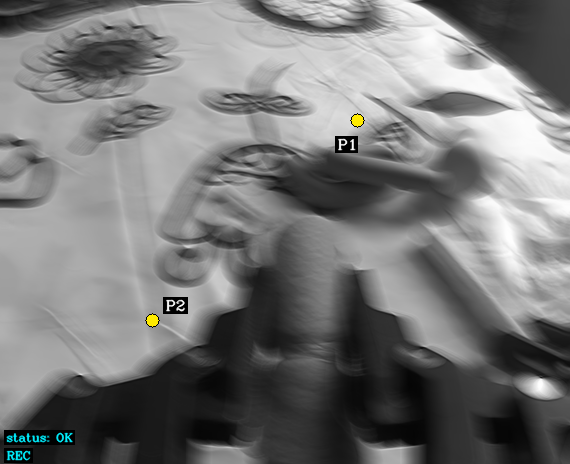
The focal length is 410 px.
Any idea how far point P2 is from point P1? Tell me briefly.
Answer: Going straight from point P2 to point P1 covers 7.9in.
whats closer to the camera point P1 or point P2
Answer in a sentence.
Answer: Between point P2 and point P1, the nearer to the camera turns out to be point P2.
